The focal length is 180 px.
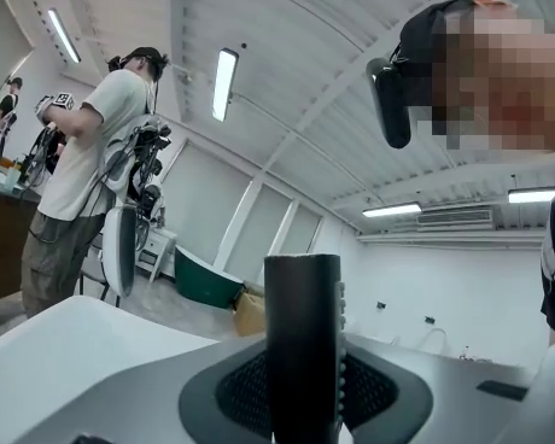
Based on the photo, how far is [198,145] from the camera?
3.489 meters

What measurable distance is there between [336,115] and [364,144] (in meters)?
0.559

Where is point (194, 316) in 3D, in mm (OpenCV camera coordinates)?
(-1088, 1185, 2092)

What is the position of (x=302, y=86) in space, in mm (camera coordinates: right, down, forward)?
(245, -1575, 1873)

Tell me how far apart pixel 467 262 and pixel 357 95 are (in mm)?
3209

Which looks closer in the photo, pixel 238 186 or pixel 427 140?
pixel 427 140

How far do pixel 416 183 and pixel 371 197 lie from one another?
853 mm

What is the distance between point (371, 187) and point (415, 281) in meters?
2.077

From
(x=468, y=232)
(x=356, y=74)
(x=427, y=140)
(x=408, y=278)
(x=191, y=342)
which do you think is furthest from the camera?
(x=408, y=278)

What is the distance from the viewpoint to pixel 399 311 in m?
2.833

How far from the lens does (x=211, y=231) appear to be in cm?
349.9

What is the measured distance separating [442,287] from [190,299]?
4303 mm

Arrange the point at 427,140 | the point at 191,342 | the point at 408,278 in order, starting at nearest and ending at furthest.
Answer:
the point at 191,342, the point at 427,140, the point at 408,278

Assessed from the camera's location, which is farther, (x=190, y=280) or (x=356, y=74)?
(x=190, y=280)

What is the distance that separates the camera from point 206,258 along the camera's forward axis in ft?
11.165

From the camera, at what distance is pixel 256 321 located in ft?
6.762

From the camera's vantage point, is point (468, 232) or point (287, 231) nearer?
point (468, 232)

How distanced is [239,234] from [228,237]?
0.236 metres

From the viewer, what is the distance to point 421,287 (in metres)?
2.697

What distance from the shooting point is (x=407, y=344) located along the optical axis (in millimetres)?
2353

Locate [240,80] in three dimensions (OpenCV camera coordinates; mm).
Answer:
(-514, -1850, 2113)

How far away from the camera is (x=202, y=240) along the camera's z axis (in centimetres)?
341.4

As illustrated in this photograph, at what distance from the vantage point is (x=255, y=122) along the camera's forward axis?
2816 millimetres
